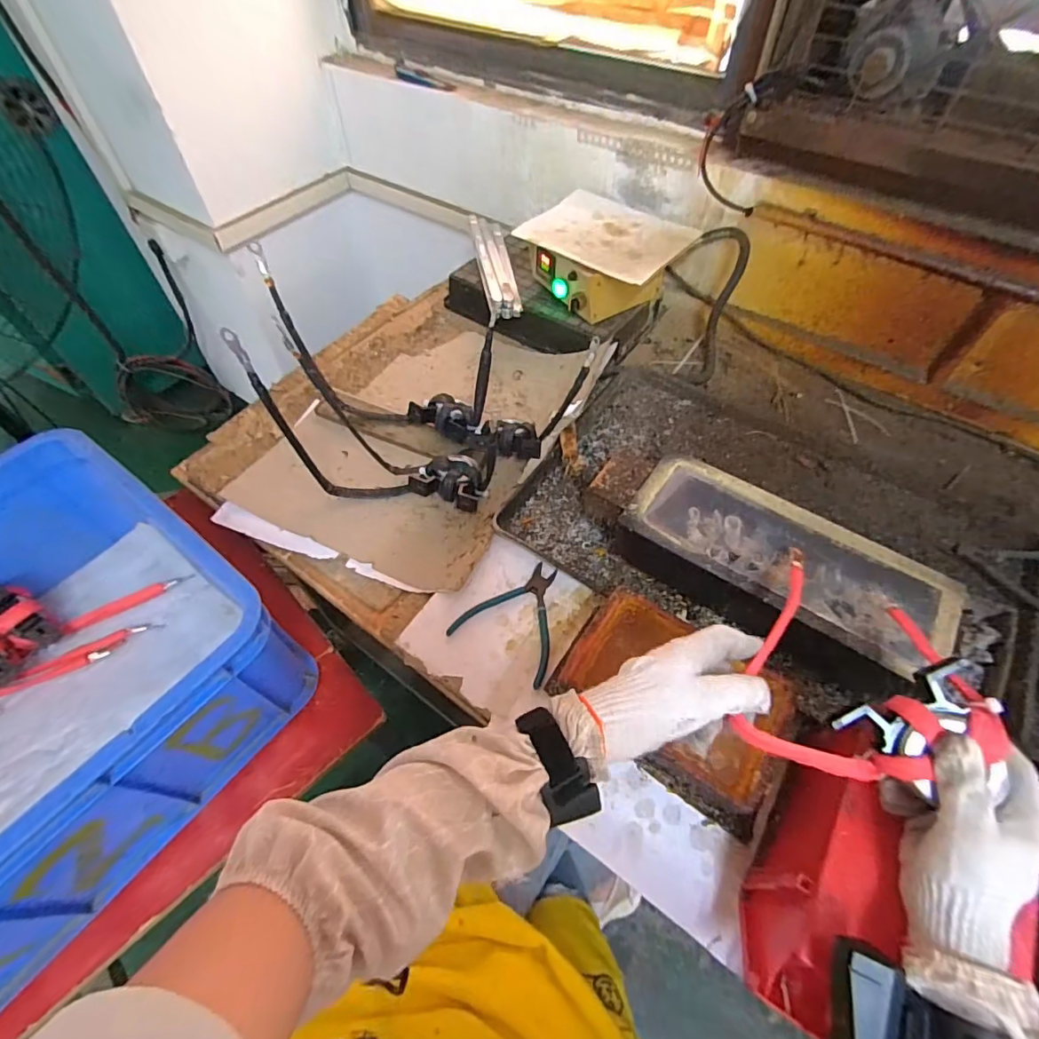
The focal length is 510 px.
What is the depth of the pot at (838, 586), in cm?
59.0
